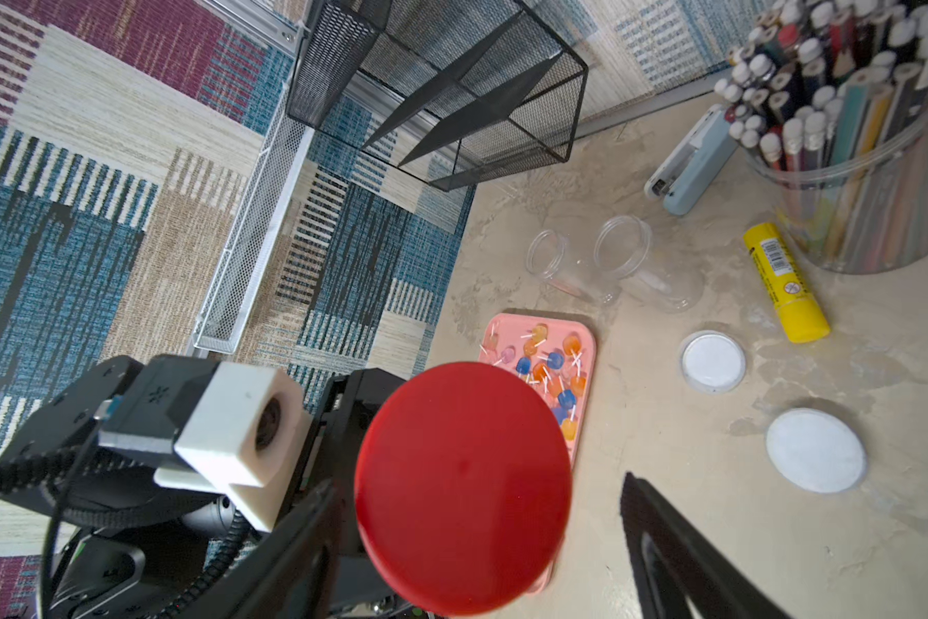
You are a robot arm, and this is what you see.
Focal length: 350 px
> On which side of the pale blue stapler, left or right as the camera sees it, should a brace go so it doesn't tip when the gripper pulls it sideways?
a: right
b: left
b
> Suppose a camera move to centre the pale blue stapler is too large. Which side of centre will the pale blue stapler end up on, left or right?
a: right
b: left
b
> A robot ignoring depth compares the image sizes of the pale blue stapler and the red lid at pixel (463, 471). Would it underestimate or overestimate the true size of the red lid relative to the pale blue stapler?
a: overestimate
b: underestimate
a
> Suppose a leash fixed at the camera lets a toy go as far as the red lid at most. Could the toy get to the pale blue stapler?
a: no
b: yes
a
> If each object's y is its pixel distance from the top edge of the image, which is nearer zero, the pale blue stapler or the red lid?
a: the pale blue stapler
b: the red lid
a
